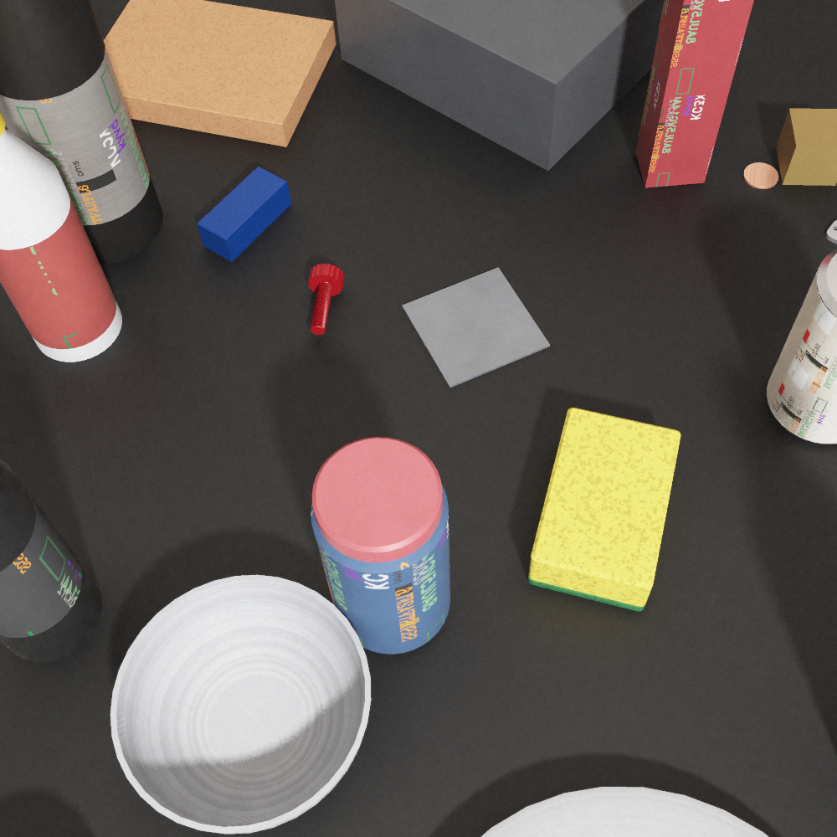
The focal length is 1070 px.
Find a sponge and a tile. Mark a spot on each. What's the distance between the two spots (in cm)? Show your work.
Sponge: pixel (605, 509), depth ≈ 60.9 cm
Tile: pixel (474, 326), depth ≈ 72.2 cm
Offset across the image ≈ 13.3 cm
Depth offset = 72.2 - 60.9 = 11.3 cm
Total distance = √(offset across the image² + depth offset²) = √(13.3² + 11.3²) = 17.5 cm
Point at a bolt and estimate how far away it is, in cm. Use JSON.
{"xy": [324, 289], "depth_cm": 72.5}
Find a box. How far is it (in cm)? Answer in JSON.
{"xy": [218, 66], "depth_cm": 83.5}
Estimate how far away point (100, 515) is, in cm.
65.8
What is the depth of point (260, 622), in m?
0.598
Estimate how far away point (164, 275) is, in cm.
75.7
